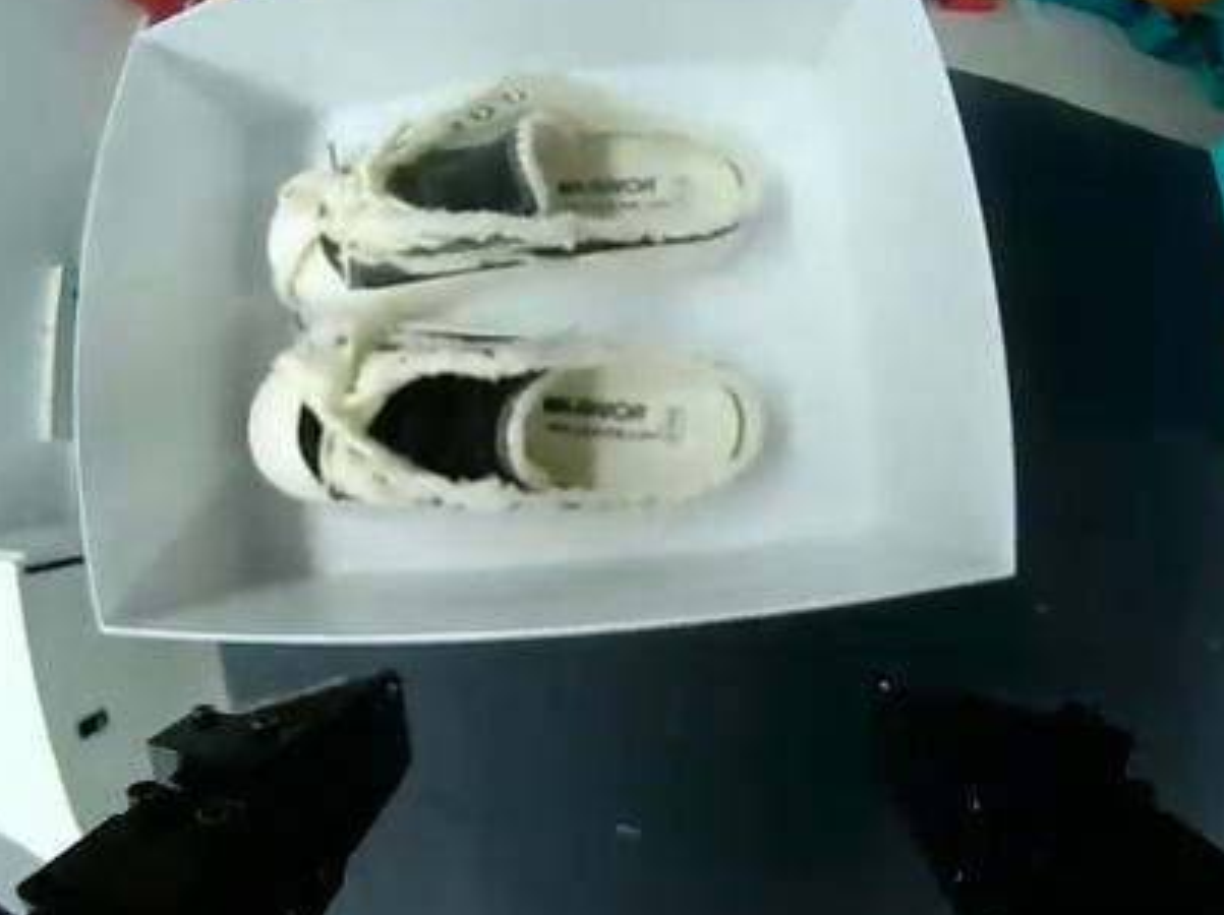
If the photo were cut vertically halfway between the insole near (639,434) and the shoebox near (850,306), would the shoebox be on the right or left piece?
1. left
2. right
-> 2
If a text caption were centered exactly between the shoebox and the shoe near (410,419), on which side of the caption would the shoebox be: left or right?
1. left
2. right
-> 2
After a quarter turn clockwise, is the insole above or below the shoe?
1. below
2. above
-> 1
